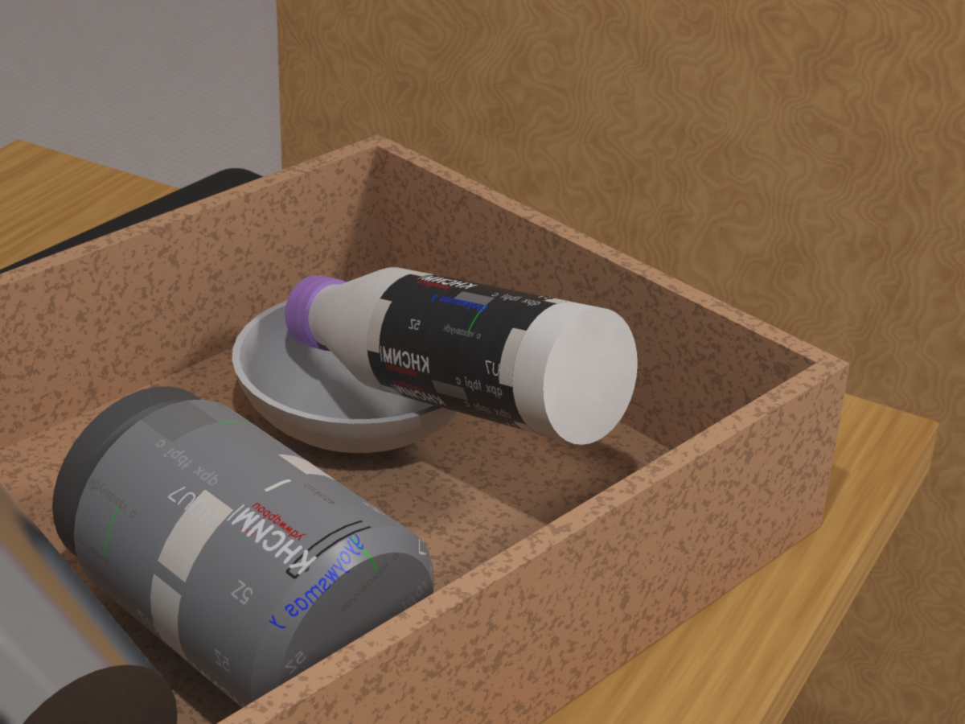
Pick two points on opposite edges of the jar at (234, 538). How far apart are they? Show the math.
True span ≈ 7.4 cm
Endpoints: (155, 634), (302, 458)
Apparent span = sqrt((302 - 155)^2 + (634 - 458)^2) = 229 px
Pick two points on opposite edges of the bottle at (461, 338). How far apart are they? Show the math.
True span ≈ 4.8 cm
Endpoints: (447, 407), (473, 282)
Apparent span = sqrt((473 - 447)^2 + (407 - 282)^2) = 128 px
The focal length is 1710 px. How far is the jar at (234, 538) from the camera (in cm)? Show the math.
Distance = focal length * true span / apparent span = 1710 * 7.4 / 229 = 55.3 cm
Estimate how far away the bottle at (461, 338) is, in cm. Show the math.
Distance = focal length * true span / apparent span = 1710 * 4.8 / 128 = 64.1 cm
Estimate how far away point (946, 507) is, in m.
1.066
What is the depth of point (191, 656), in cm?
54.7
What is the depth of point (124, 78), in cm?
279.7
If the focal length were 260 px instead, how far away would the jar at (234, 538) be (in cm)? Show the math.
Distance = focal length * true span / apparent span = 260 * 7.4 / 229 = 8.4 cm
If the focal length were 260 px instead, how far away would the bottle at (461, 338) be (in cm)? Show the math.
Distance = focal length * true span / apparent span = 260 * 4.8 / 128 = 9.8 cm
